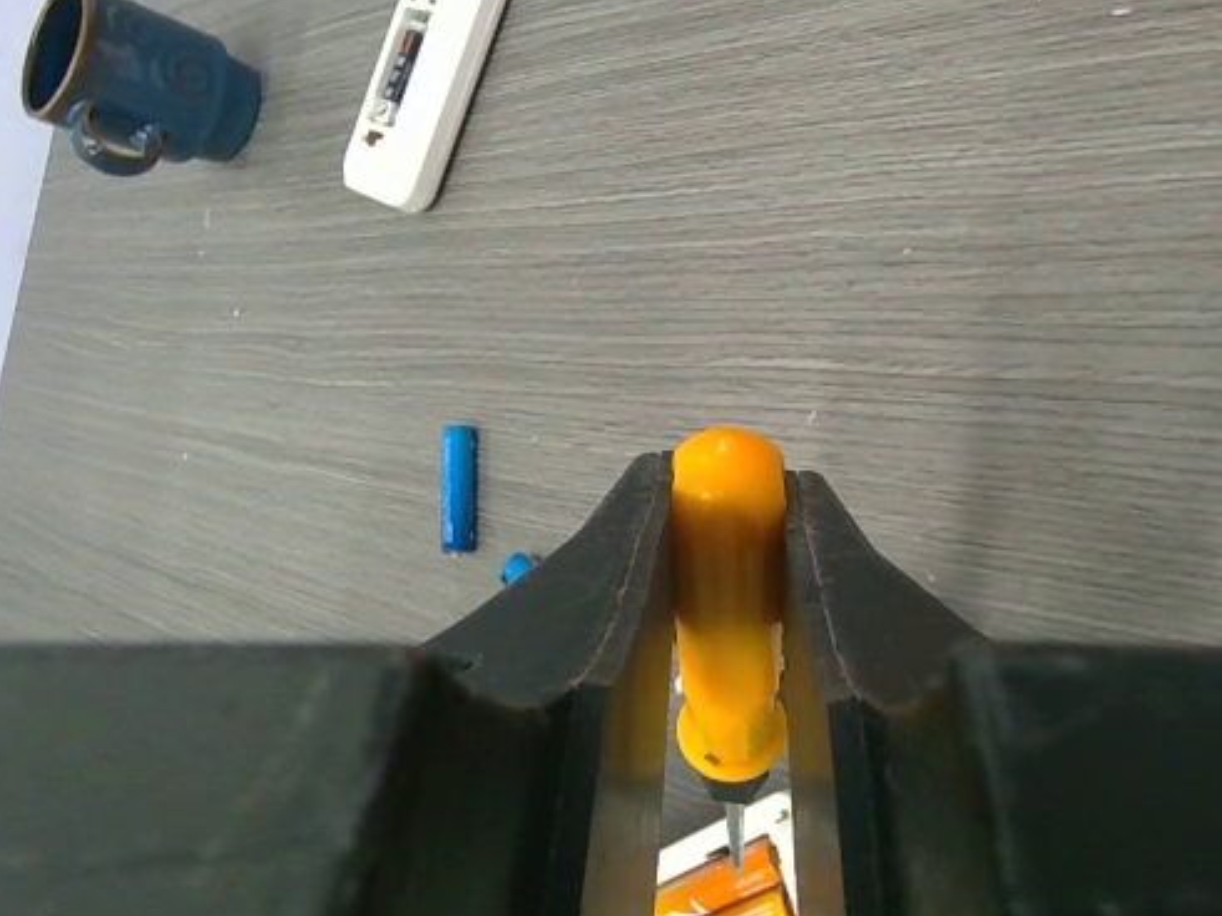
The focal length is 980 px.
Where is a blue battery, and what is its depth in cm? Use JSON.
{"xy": [459, 489], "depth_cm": 32.6}
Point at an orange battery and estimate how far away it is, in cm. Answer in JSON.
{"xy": [708, 887], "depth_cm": 23.8}
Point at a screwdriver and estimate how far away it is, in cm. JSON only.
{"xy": [730, 496], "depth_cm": 12.7}
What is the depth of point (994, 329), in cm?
23.3
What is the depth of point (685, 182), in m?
0.298
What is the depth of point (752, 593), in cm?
13.3
